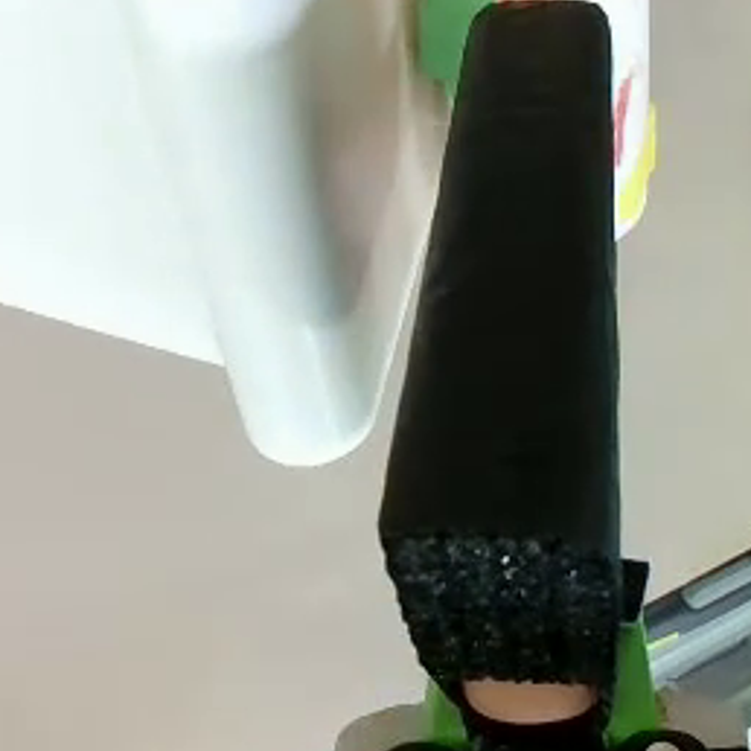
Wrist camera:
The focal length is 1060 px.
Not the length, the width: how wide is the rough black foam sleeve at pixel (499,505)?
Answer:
1.9 cm.
